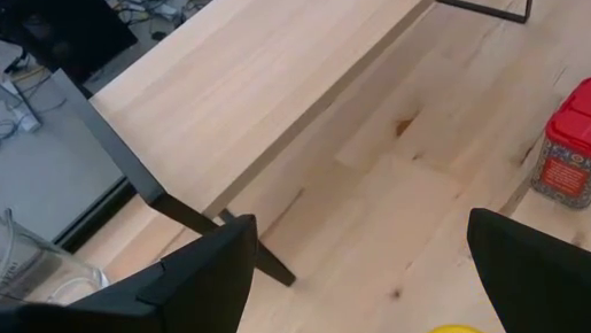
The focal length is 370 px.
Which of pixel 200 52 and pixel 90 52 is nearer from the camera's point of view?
pixel 200 52

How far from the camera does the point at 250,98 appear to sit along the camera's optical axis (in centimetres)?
26.9

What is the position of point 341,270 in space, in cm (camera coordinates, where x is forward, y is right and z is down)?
(32.9, 4.1, 9.2)

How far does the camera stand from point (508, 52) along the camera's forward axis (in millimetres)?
392

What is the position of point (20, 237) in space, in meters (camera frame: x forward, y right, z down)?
(0.347, -0.242, 0.062)

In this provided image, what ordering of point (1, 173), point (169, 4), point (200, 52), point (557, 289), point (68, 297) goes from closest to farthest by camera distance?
point (557, 289), point (200, 52), point (68, 297), point (1, 173), point (169, 4)

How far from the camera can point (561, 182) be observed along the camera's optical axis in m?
0.269

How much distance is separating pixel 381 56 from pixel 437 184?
19.6 centimetres

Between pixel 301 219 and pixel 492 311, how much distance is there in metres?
0.186

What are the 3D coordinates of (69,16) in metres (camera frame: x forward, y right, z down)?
(2.463, -1.429, -0.952)

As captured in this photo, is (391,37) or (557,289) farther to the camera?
(391,37)

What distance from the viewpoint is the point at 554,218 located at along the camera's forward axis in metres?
0.286

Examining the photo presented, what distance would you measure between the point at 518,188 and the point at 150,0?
2740 millimetres

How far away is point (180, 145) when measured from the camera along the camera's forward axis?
26.7 centimetres

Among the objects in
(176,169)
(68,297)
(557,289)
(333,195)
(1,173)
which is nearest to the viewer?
(557,289)

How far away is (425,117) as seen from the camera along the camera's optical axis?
1.263 ft

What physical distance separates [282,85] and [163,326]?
217 millimetres

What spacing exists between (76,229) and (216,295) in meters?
0.439

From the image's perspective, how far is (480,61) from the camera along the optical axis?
40.0 centimetres

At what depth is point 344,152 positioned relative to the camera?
398 mm

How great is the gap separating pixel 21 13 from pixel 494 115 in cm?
272.1

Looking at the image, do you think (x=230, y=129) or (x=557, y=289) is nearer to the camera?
(x=557, y=289)

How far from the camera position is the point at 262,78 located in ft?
0.911
